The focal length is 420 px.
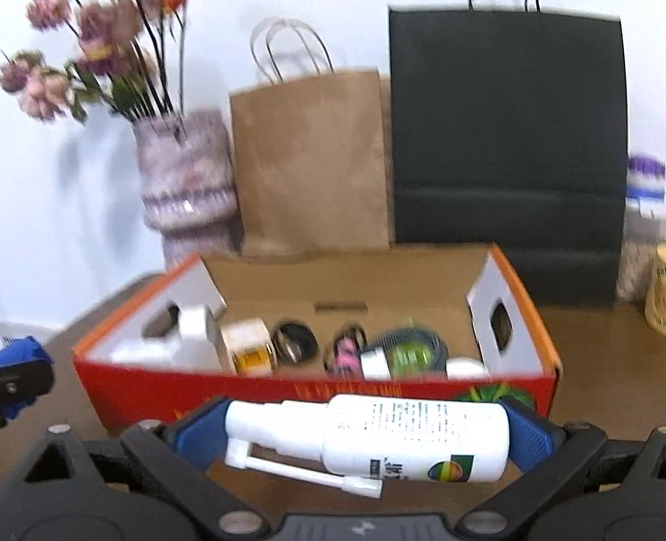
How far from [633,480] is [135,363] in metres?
0.275

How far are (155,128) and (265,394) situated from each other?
15.07 inches

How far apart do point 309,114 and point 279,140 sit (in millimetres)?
51

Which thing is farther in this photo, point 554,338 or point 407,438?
point 554,338

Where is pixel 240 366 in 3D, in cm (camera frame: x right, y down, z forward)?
(-7.8, 8.0, 33.8)

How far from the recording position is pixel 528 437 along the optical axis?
100 millimetres

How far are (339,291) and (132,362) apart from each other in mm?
246

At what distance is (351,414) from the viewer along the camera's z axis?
121mm

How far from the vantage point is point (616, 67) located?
315 mm

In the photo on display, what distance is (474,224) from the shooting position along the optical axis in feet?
1.371

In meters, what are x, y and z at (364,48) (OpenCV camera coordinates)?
(0.035, -0.291, 0.488)

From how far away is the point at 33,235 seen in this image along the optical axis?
0.778 metres

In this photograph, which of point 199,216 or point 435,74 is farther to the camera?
point 199,216

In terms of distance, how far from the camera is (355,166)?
1.570 feet

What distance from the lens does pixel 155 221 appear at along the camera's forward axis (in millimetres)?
507

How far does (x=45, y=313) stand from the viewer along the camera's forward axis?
0.859m

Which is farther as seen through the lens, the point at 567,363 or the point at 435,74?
the point at 435,74

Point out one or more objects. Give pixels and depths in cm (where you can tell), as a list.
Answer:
- black paper bag (509, 137): 38.0 cm
- open orange-red cardboard box (306, 393)
- white spray bottle (414, 436): 11.3 cm
- brown paper bag (306, 160): 49.3 cm
